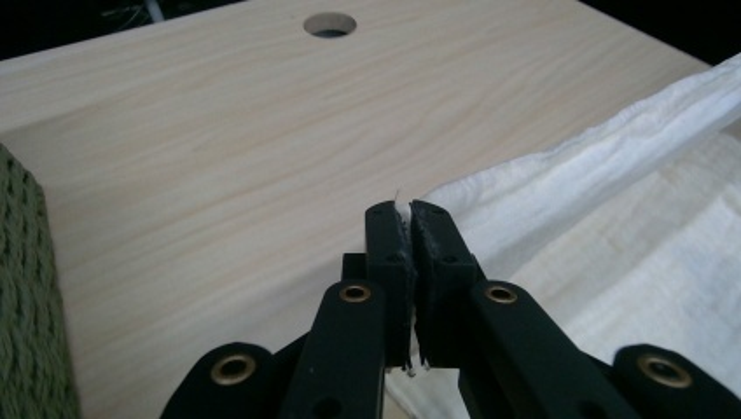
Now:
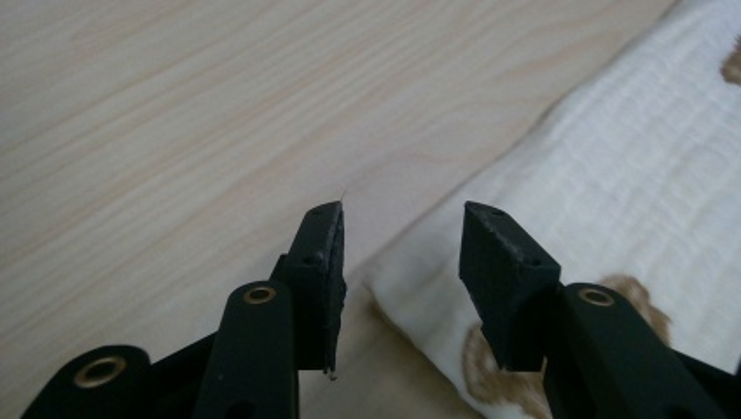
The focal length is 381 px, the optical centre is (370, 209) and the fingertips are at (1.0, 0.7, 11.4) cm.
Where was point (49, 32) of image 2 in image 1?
[178, 142]
